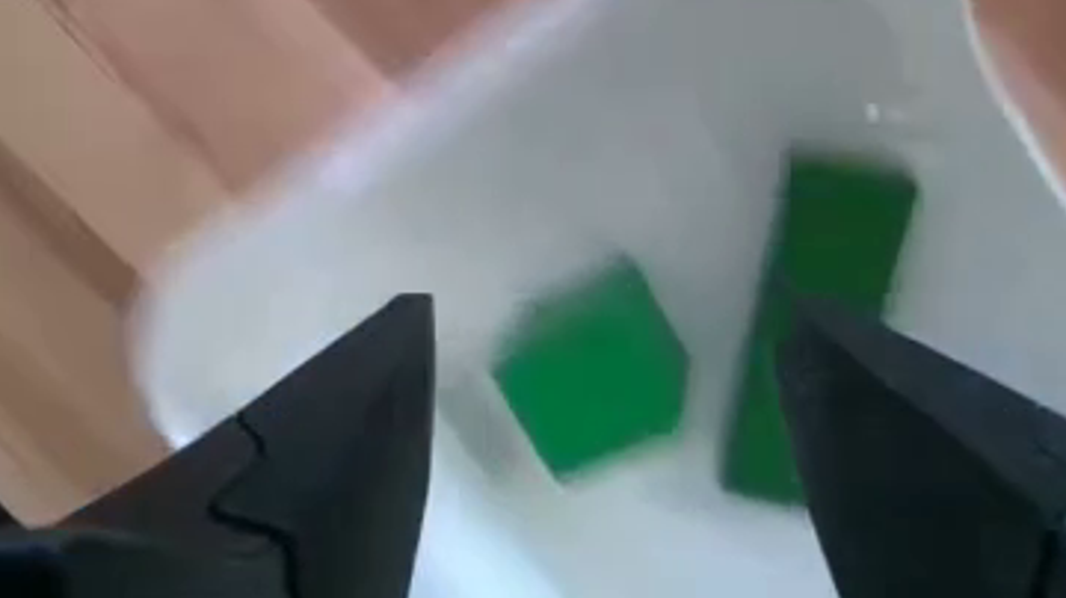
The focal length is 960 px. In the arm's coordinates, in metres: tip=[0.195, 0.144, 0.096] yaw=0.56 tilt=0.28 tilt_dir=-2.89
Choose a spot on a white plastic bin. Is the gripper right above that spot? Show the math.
White plastic bin: at (753, 28)
Spot straight below the gripper: (706, 118)
Offset right in the image: about 0.008 m
Offset up in the image: about 0.021 m
Image right, in the arm's axes = (cos(yaw), sin(yaw)) = (cos(0.56), sin(0.56)) = (0.847, 0.531)
Image up, in the arm's axes = (-sin(yaw), cos(yaw)) = (-0.531, 0.847)
Move = offset right * image right + offset up * image up = 0.008 * (0.847, 0.531) + 0.021 * (-0.531, 0.847) = (-0.004, 0.022) m
Goal = tip + move = (0.195, 0.144) + (-0.004, 0.022) = (0.191, 0.166) m
Distance to move = sqrt((-0.004)^2 + 0.022^2) = 0.022 m
Lined up (within 0.02 m)? 0.022 >= 0.02, so no
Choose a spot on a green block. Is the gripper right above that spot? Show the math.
Green block: at (587, 371)
Spot straight below the gripper: (706, 118)
Offset right in the image: about -0.020 m
Offset up in the image: about -0.049 m
Image right, in the arm's axes = (cos(yaw), sin(yaw)) = (cos(0.56), sin(0.56)) = (0.847, 0.531)
Image up, in the arm's axes = (-sin(yaw), cos(yaw)) = (-0.531, 0.847)
Move = offset right * image right + offset up * image up = -0.020 * (0.847, 0.531) + (-0.049) * (-0.531, 0.847) = (0.009, -0.052) m
Goal = tip + move = (0.195, 0.144) + (0.009, -0.052) = (0.204, 0.092) m
Distance to move = sqrt(0.009^2 + (-0.052)^2) = 0.053 m
Lined up (within 0.02 m)? 0.053 >= 0.02, so no
